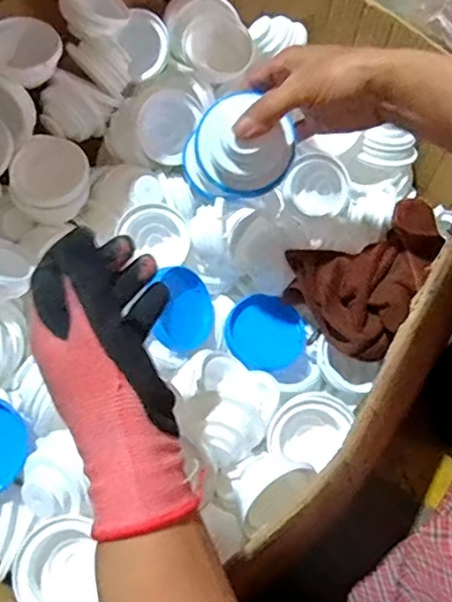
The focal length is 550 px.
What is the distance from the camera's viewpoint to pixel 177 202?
1.896 ft

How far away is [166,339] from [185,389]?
48 millimetres

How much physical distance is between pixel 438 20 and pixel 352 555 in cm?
63.2

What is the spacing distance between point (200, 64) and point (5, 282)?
0.303 m

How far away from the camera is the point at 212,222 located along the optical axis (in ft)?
1.786

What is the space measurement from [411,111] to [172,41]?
1.057 ft

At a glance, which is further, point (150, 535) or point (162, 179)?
point (162, 179)

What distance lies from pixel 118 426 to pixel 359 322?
28.6 cm

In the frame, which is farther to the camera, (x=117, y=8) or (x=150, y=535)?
(x=117, y=8)

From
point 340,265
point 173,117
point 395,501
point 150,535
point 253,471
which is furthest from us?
point 395,501

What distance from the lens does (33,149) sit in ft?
1.782

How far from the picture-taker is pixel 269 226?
55.4 centimetres

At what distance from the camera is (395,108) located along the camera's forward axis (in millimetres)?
392

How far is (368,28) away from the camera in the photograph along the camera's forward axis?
1.844 feet

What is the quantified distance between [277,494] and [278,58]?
34.9 centimetres

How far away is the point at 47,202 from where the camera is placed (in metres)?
0.536

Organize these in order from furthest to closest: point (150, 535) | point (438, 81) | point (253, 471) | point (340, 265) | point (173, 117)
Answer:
point (173, 117)
point (340, 265)
point (253, 471)
point (438, 81)
point (150, 535)

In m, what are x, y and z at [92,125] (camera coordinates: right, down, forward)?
(-0.135, -0.177, 0.560)

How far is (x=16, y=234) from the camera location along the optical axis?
557 mm

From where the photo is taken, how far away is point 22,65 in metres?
0.530

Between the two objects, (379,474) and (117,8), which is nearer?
(117,8)

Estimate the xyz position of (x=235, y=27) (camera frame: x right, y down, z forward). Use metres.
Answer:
(0.010, -0.288, 0.587)

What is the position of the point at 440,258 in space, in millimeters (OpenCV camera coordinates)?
(172, -34, 444)
